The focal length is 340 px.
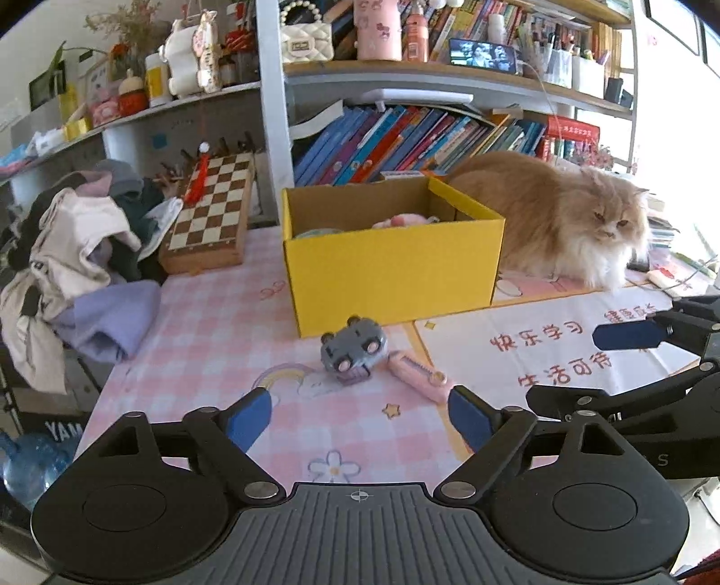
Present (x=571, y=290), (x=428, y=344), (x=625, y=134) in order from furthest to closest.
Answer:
(x=625, y=134), (x=571, y=290), (x=428, y=344)

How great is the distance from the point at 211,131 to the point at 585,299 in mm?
936

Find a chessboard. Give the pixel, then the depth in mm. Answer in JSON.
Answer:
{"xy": [212, 212], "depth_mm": 524}

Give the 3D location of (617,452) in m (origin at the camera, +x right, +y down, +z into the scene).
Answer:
(0.066, 0.037, 0.062)

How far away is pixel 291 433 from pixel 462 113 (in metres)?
0.724

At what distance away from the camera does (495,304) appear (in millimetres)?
405

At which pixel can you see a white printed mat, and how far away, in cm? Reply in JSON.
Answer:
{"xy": [540, 351], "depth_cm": 32.9}

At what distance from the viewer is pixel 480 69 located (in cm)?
53.3

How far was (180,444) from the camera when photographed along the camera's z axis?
3.13 inches

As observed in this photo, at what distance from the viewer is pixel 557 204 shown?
1.439ft

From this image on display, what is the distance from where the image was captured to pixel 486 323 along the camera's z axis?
1.231ft

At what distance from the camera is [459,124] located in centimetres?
65.6

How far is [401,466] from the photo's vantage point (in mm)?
236

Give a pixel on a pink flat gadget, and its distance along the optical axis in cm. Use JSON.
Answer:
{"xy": [419, 376], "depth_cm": 29.4}

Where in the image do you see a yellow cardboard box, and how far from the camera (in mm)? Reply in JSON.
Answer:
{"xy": [392, 275], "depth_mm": 340}

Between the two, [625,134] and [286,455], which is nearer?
[286,455]

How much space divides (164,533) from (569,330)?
0.426m

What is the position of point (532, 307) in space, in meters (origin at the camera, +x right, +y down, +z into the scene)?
(0.222, -0.004, 0.398)

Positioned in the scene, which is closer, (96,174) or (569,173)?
(569,173)

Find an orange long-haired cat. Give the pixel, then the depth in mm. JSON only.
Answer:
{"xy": [563, 216], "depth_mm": 432}

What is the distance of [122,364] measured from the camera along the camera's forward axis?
33.0 centimetres

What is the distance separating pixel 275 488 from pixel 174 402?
28.9 cm
